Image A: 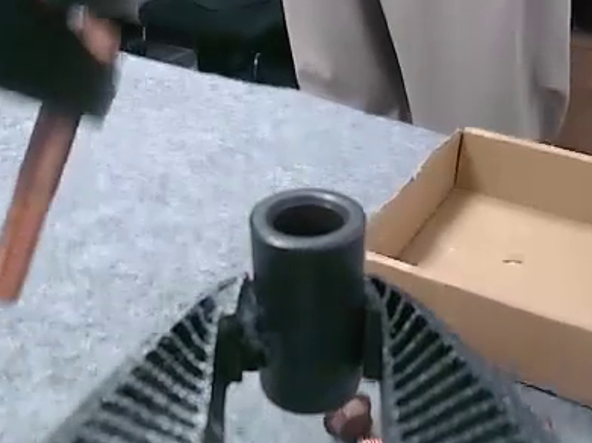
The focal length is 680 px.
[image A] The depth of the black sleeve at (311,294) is eleven centimetres.
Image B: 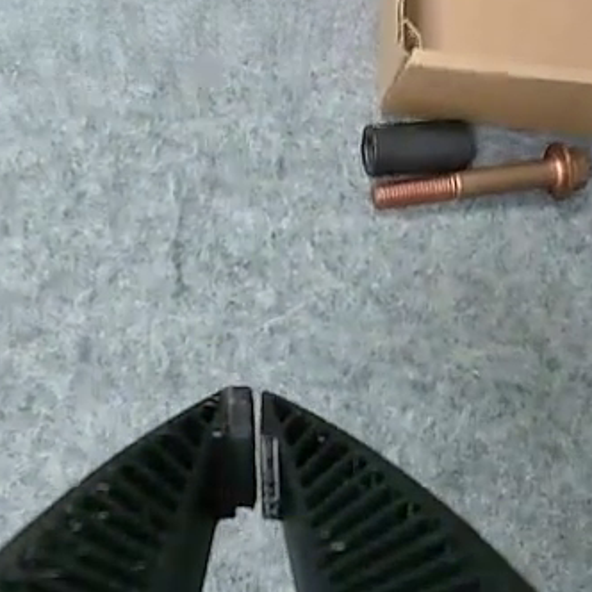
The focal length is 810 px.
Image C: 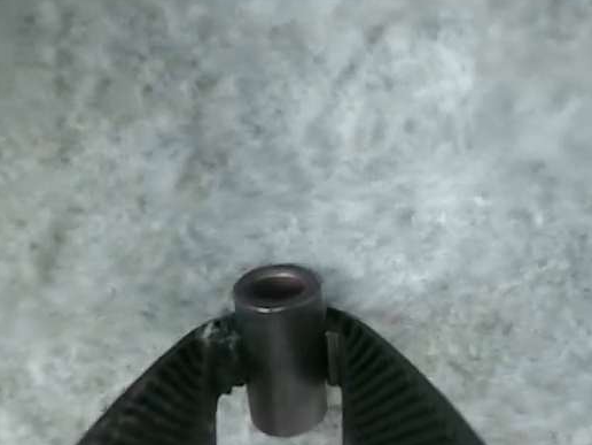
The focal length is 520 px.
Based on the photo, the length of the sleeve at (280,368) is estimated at four centimetres.
